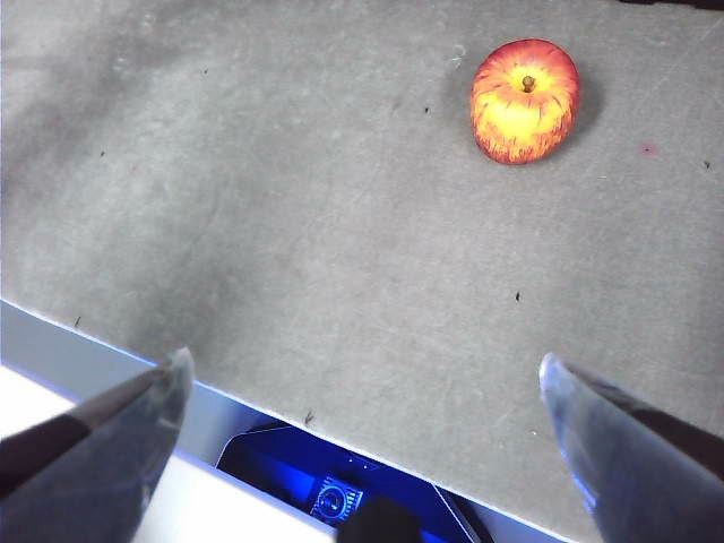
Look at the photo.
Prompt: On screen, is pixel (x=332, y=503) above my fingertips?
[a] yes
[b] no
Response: b

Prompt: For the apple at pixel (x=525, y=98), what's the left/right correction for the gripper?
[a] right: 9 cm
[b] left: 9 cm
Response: a

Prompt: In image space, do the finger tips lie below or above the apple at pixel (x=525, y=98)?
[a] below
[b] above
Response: a

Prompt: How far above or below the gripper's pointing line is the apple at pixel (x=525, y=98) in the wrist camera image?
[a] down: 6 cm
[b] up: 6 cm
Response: b

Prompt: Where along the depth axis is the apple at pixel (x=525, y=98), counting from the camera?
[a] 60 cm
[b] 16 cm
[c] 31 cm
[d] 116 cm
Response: c

